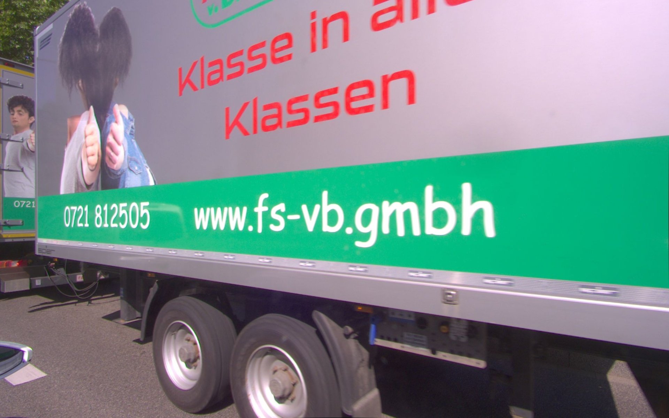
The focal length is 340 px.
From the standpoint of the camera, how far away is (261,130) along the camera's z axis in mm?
2054

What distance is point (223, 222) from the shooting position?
2243 mm

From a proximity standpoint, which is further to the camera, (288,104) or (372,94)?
(288,104)

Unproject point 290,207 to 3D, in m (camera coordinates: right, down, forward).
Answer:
(-0.26, -0.04, 1.97)

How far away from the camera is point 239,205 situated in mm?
2183

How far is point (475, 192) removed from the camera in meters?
1.25

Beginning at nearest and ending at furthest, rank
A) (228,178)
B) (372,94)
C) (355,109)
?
(372,94)
(355,109)
(228,178)

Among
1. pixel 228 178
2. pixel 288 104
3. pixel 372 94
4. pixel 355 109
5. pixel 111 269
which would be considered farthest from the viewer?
pixel 111 269

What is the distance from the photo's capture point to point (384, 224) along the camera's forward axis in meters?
1.67

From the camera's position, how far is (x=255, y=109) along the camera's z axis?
2.06m

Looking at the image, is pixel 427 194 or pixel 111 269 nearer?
pixel 427 194

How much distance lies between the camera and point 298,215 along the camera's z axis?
189 cm

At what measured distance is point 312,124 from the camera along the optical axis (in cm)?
170

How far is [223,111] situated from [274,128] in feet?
1.54

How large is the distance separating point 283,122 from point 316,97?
1.27 ft

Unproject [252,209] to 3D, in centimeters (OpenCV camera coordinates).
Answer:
(-51, -3, 212)

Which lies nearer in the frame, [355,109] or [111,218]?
[355,109]

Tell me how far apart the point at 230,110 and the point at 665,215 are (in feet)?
7.20

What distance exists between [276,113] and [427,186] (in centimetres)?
105

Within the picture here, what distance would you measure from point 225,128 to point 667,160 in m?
2.14

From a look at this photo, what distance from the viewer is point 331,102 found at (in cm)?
159

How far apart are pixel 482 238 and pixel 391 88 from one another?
80 centimetres

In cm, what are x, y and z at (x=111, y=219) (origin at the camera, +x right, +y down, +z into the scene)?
(-387, 7, 593)
